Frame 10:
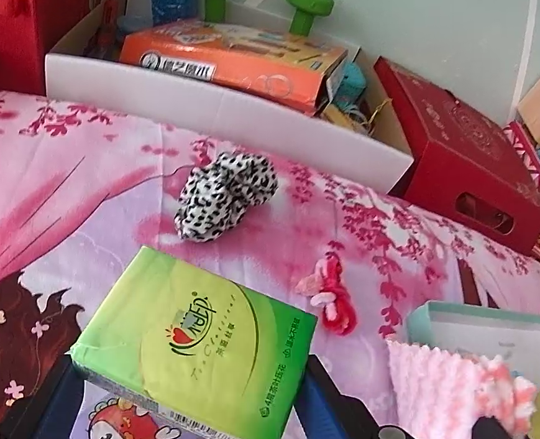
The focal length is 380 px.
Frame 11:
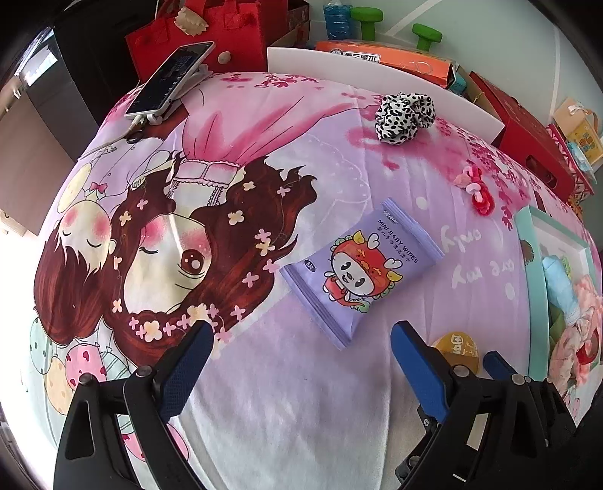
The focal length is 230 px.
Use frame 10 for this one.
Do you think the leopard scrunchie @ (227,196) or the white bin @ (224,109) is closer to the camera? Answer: The leopard scrunchie
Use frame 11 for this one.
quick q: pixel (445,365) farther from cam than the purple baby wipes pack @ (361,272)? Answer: No
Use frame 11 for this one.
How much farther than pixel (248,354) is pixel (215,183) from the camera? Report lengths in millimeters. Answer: 44mm
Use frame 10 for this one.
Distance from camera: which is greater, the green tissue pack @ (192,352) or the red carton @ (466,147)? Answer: The red carton
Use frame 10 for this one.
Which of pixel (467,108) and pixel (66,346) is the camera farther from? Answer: Pixel (467,108)
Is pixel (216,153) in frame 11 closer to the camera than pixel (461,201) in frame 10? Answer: Yes
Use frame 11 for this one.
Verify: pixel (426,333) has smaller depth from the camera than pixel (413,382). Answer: No
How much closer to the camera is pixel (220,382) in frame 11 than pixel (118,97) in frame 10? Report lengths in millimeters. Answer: 224mm
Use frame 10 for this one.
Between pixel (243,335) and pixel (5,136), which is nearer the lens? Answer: Pixel (243,335)
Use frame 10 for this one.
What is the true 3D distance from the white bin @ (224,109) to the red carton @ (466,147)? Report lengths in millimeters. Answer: 377mm
